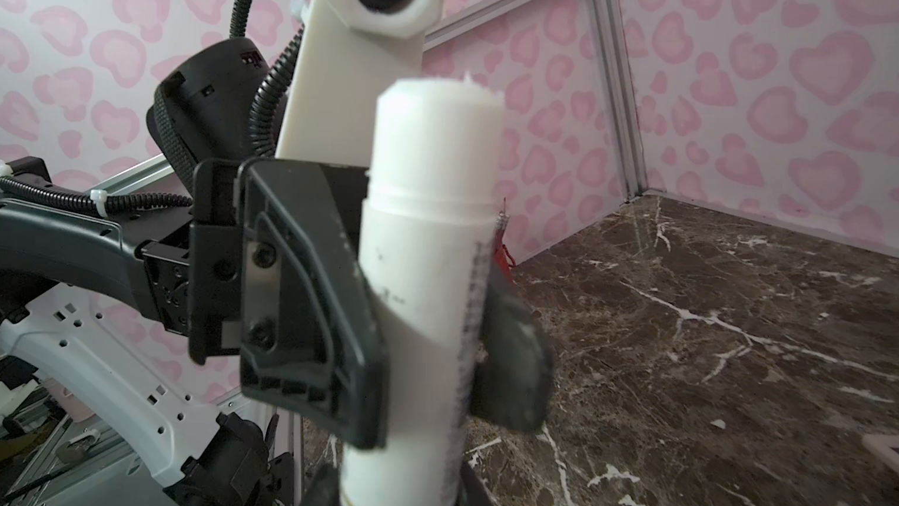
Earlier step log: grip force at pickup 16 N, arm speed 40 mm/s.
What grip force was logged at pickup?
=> The grip force logged at pickup was 16 N.
Please tell me the depth of the point at x=425, y=271 as seen from the camera. Report lengths in cm.
=> 6.6 cm
I'd like to know the vertical offset, gripper frame, from my fingers' line to the point at x=425, y=271. Report lengths in cm.
=> 5.2 cm up
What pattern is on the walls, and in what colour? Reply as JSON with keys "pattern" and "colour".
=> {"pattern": "hearts", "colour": "pink"}
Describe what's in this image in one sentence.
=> Black gripper jaws hold a white cylindrical tube in front of a dark marbled surface, with robot arm parts on the left and heart-patterned pink walls behind.
How far is the point at x=425, y=271 laterally from where the fingertips are? Report lengths in cm.
=> 0.7 cm right
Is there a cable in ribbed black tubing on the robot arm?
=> Yes, there is.
